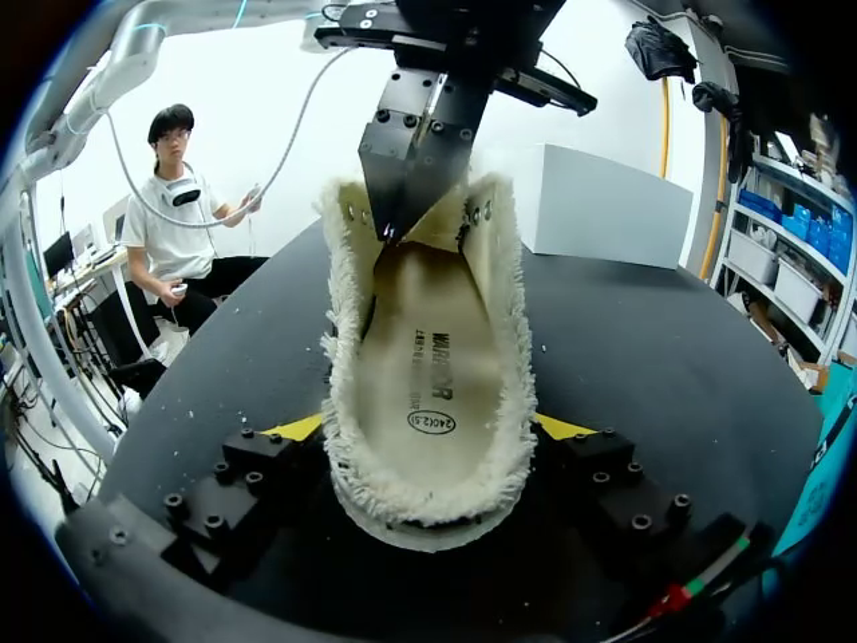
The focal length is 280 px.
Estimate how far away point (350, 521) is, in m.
0.084
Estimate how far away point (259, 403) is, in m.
0.130
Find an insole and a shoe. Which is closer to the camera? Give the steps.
Insole: pixel (430, 365), depth ≈ 12.7 cm
Shoe: pixel (430, 407), depth ≈ 10.5 cm
Compare the depths: 10.5 < 12.7
Closer: shoe
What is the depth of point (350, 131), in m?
1.175
